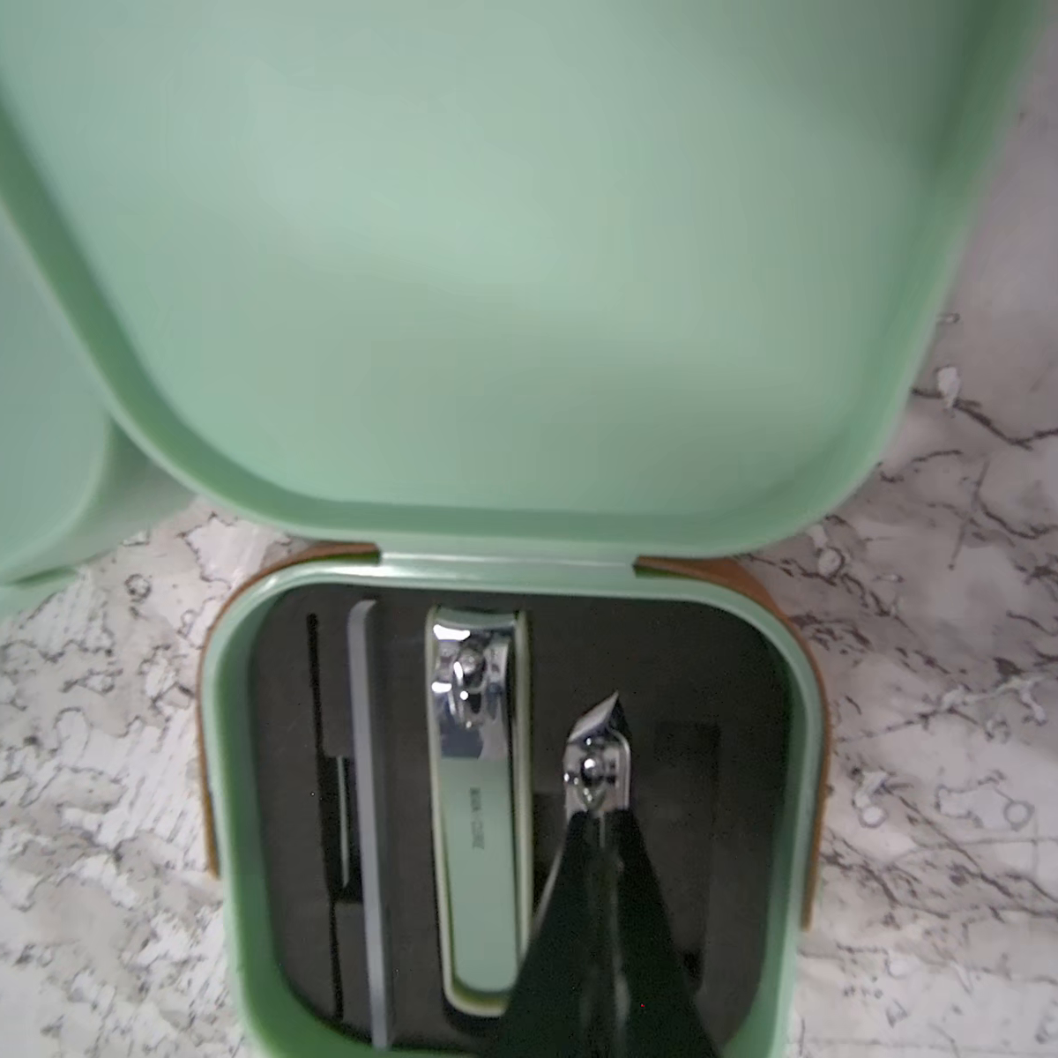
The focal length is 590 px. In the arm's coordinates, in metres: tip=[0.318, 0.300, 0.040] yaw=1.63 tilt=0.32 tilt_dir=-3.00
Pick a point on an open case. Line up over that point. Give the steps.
Open case: pixel (228, 778)
Spot straight below the gripper: (611, 801)
Gap right in the picture: about -0.070 m
Gap up in the picture: about 0.004 m
Picture right, in the arm's axes = (cos(yaw), sin(yaw)) = (cos(1.63), sin(1.63)) = (-0.059, 0.998)
Picture up, in the arm's axes = (-sin(yaw), cos(yaw)) = (-0.998, -0.059)
Move = gap right * picture right + gap up * picture up = -0.070 * (-0.059, 0.998) + 0.004 * (-0.998, -0.059) = (0.000, -0.070) m
Target = tip + move = (0.318, 0.300) + (0.000, -0.070) = (0.318, 0.230) m
Distance to move = sqrt(0.000^2 + (-0.070)^2) = 0.070 m
Lined up before moving (within 0.02 m)? 0.070 >= 0.02, so no
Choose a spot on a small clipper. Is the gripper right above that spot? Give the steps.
Small clipper: pixel (593, 751)
Spot straight below the gripper: (611, 801)
Gap right in the picture: about -0.003 m
Gap up in the picture: about 0.009 m
Picture right, in the arm's axes = (cos(yaw), sin(yaw)) = (cos(1.63), sin(1.63)) = (-0.059, 0.998)
Picture up, in the arm's axes = (-sin(yaw), cos(yaw)) = (-0.998, -0.059)
Move = gap right * picture right + gap up * picture up = -0.003 * (-0.059, 0.998) + 0.009 * (-0.998, -0.059) = (-0.009, -0.004) m
Target = tip + move = (0.318, 0.300) + (-0.009, -0.004) = (0.309, 0.296) m
Distance to move = sqrt((-0.009)^2 + (-0.004)^2) = 0.010 m
Lined up (within 0.02 m)? 0.010 < 0.02, so yes
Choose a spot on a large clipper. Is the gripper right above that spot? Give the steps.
Large clipper: pixel (480, 807)
Spot straight below the gripper: (611, 801)
Gap right in the picture: about -0.024 m
Gap up in the picture: about -0.002 m
Picture right, in the arm's axes = (cos(yaw), sin(yaw)) = (cos(1.63), sin(1.63)) = (-0.059, 0.998)
Picture up, in the arm's axes = (-sin(yaw), cos(yaw)) = (-0.998, -0.059)
Move = gap right * picture right + gap up * picture up = -0.024 * (-0.059, 0.998) + (-0.002) * (-0.998, -0.059) = (0.003, -0.024) m
Target = tip + move = (0.318, 0.300) + (0.003, -0.024) = (0.321, 0.276) m
Distance to move = sqrt(0.003^2 + (-0.024)^2) = 0.024 m
Lined up (within 0.02 m)? 0.024 >= 0.02, so no
